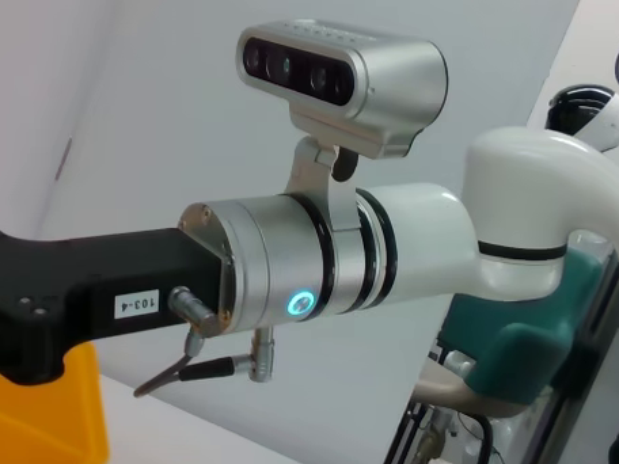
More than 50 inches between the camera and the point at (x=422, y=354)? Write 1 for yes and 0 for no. 0
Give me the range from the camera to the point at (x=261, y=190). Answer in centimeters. ~79.0 centimeters
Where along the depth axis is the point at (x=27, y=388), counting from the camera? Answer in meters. ~0.491 meters
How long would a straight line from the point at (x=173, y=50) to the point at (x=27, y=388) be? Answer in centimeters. ~40.1 centimeters
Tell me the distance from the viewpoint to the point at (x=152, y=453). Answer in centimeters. ~67.2 centimeters
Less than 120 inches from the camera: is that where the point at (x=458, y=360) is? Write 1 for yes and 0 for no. 1
